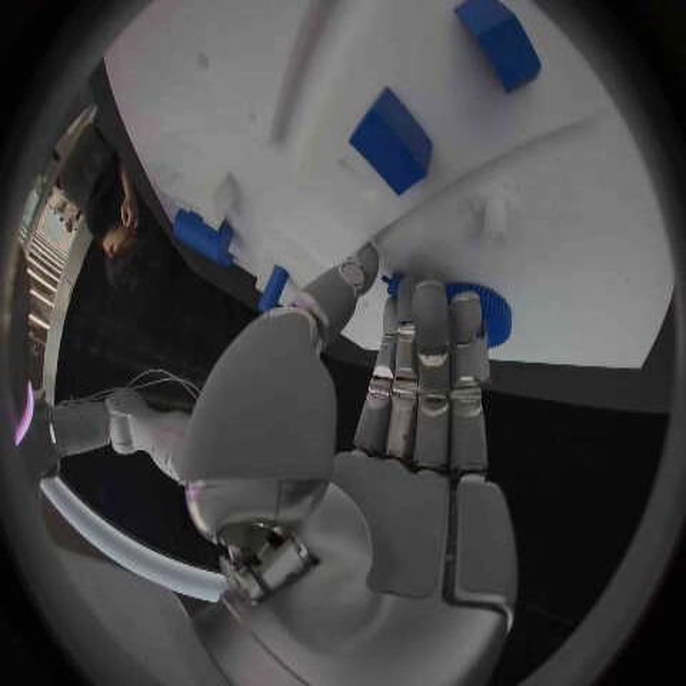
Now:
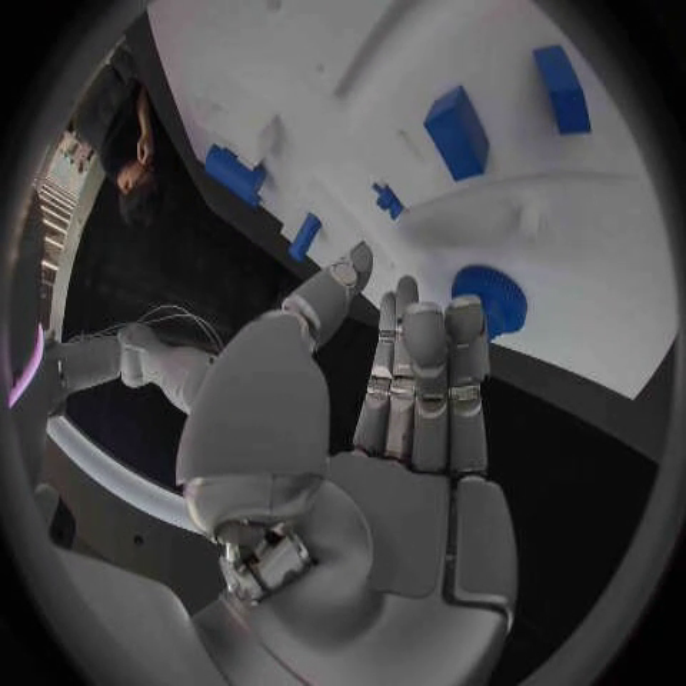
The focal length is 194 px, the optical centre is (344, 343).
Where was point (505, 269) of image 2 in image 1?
[480, 280]
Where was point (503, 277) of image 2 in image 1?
[480, 290]
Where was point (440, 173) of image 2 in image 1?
[384, 193]
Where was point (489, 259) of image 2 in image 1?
[461, 274]
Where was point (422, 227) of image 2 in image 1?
[385, 258]
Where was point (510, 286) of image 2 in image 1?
[489, 297]
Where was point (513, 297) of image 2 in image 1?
[495, 308]
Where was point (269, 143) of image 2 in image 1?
[228, 201]
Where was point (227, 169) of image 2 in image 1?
[195, 232]
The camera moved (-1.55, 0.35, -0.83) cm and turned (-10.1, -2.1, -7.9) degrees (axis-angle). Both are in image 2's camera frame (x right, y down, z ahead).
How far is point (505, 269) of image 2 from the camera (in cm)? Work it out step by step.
Same point in image 1: (480, 280)
Lens distortion: too large to triangulate
Depth: about 9.5 cm
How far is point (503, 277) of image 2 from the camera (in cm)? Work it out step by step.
Same point in image 1: (480, 290)
Lens distortion: too large to triangulate
Depth: about 9.9 cm
